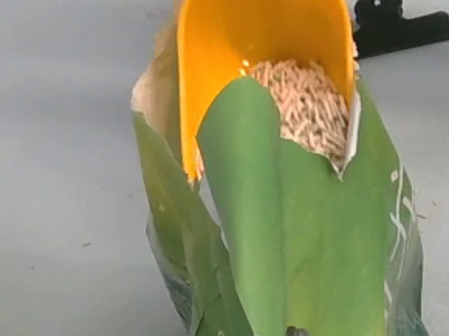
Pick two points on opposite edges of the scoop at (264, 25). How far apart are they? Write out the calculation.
True size ≈ 6.0 cm
Edges: (178, 29), (350, 23)
Size in the image = √((350 - 178)² + (29 - 23)²) = 172 px
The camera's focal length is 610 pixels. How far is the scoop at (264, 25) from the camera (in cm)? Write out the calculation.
Distance from the camera = focal length · true size / size in the image = 610 · 6.0 / 172 = 21.3 cm
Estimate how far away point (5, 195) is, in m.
0.498
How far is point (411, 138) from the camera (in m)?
0.445
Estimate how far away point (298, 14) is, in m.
0.218
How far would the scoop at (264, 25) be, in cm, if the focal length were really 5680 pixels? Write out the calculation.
Distance from the camera = focal length · true size / size in the image = 5680 · 6.0 / 172 = 198.1 cm
